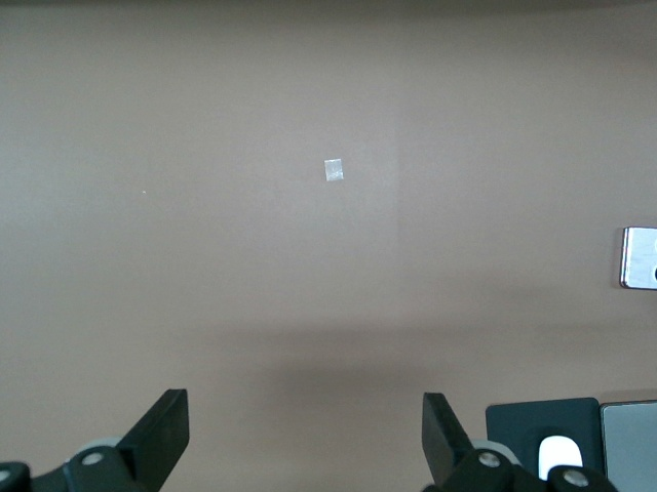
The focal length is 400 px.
The range from the camera to the spot at pixel (332, 278) is fifty-eight centimetres.
Measured point to point, the spot at pixel (623, 410) and the spot at pixel (573, 446) are nine centimetres apart.
The segment joining the spot at pixel (332, 278) and the spot at pixel (439, 249) has a length of sixteen centimetres.
The distance from the camera to the spot at pixel (573, 446) comes out to fifty-six centimetres.
